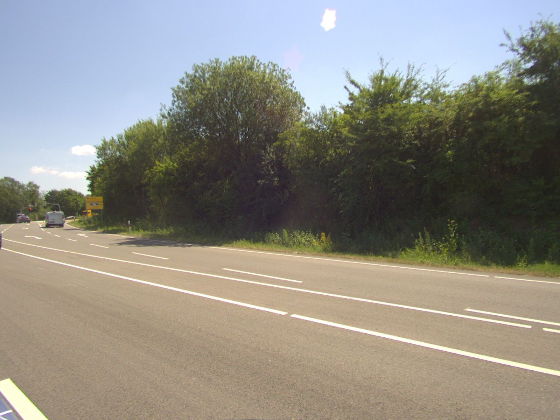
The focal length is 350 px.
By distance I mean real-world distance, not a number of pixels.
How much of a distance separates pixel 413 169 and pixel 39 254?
638 inches

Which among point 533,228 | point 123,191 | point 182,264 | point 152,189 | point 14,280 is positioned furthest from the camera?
point 123,191

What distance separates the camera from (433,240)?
1454cm

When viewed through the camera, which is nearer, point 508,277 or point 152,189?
point 508,277

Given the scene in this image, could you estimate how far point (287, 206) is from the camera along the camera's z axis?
20.7 m

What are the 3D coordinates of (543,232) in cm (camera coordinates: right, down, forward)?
(892, 75, 1261)

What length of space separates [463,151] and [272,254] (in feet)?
27.0

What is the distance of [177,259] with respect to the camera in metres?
12.1

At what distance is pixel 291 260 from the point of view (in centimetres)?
1168

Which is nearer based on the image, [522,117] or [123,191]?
[522,117]

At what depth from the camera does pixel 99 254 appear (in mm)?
13716

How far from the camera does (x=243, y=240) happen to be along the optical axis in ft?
62.2

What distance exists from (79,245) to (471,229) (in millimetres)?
19205

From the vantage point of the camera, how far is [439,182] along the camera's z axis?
45.8 feet

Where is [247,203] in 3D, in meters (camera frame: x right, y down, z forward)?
(-2.21, -0.45, 23.31)

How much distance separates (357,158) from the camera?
629 inches

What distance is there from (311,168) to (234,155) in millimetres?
5654

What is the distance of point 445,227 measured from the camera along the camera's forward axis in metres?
14.5

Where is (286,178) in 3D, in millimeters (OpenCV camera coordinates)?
(382, -1917, 21904)

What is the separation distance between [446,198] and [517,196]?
2.31 metres

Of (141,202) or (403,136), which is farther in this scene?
(141,202)

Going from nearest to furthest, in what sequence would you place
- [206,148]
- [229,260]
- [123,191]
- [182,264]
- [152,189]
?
[182,264]
[229,260]
[206,148]
[152,189]
[123,191]

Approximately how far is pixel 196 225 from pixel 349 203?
13300 mm
